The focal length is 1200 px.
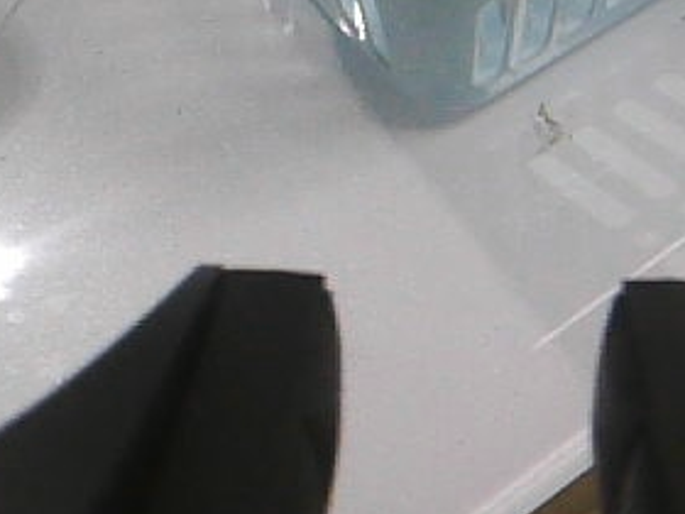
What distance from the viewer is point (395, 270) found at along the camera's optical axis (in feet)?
1.342

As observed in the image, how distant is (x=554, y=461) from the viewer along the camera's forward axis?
0.377 metres

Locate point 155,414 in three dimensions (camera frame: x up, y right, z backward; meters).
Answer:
(-0.011, -0.014, -0.094)

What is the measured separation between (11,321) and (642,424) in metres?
0.349

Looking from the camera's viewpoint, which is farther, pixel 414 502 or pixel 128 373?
pixel 414 502

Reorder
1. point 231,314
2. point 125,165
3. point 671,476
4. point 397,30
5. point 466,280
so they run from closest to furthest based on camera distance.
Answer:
1. point 671,476
2. point 231,314
3. point 397,30
4. point 466,280
5. point 125,165

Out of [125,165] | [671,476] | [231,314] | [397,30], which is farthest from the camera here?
[125,165]

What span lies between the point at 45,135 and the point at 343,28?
114mm

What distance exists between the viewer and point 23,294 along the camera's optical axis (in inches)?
16.58

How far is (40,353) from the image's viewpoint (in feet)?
1.350

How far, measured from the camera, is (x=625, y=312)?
0.108m

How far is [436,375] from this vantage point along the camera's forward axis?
39.2cm

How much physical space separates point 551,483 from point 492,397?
31 millimetres

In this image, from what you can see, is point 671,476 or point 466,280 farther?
point 466,280

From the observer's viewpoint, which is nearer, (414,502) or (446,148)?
(414,502)

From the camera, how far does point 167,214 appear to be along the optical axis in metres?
0.428

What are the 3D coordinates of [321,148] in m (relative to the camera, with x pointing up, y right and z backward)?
(0.039, -0.008, -0.432)

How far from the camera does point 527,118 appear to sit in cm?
42.7

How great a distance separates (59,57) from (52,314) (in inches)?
4.07

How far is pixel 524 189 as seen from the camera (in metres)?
0.416

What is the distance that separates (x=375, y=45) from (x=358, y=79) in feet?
0.119

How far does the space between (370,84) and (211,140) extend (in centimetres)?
6.1

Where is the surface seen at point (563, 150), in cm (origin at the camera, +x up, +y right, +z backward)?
(3.7, 7.8, -42.0)
